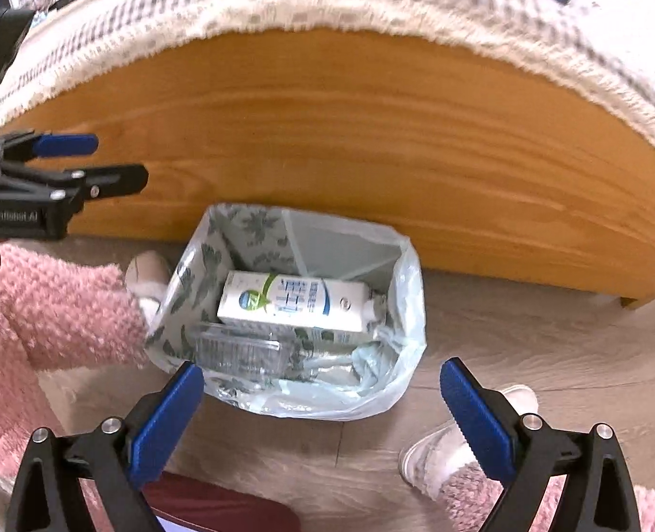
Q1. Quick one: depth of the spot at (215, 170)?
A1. around 11.9 in

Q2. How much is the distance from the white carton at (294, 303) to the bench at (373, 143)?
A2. around 9.3 in

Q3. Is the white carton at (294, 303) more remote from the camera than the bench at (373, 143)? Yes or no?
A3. yes

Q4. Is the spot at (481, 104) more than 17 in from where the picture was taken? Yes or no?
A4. no

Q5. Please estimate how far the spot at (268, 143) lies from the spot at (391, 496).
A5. around 19.6 in

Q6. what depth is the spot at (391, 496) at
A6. around 13.5 in

